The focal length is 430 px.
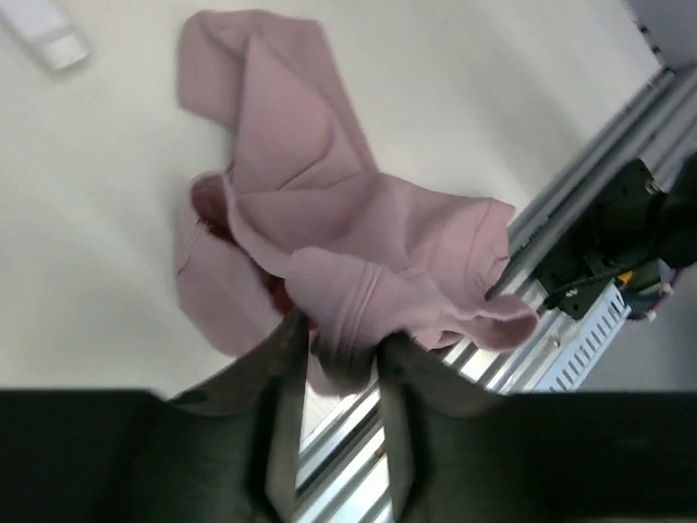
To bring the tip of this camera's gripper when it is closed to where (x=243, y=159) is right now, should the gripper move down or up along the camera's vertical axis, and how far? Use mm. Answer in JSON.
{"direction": "up", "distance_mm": 94}

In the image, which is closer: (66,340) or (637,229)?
(66,340)

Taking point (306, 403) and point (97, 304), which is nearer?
point (97, 304)

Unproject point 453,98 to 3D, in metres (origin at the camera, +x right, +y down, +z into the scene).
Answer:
(0.098, -0.157, 0.399)

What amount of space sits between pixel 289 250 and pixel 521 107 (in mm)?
292

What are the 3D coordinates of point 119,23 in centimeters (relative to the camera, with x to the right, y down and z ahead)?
(-16.6, -17.4, 30.2)

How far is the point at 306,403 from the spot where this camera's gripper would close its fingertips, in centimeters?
19.6

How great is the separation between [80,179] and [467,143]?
12.61 inches

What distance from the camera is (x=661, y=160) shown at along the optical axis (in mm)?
495

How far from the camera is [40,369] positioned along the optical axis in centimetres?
26.5

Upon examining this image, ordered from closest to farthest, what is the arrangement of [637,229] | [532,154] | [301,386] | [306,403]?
[301,386] → [306,403] → [637,229] → [532,154]

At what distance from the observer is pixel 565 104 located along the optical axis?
0.451 meters

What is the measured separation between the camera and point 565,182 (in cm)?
43.8

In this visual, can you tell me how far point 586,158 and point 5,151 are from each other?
512mm

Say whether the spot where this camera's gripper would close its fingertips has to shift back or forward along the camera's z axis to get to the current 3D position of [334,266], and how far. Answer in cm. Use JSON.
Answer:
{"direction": "back", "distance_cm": 2.3}

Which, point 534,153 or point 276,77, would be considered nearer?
point 276,77

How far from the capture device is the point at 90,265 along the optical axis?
0.281 m

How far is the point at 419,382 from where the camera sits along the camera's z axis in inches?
3.30

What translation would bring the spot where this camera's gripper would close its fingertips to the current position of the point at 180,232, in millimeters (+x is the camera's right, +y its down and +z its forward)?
(-114, -42, 140)

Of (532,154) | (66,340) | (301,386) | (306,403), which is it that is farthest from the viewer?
(532,154)

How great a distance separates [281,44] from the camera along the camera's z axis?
0.341 metres

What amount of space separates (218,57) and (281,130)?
0.258ft

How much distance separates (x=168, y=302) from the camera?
295mm

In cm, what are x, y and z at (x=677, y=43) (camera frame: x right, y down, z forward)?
(42.6, -28.9, 54.7)

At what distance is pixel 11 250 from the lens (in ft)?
0.873

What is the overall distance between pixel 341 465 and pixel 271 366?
27.0 centimetres

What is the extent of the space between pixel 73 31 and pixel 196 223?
0.482 ft
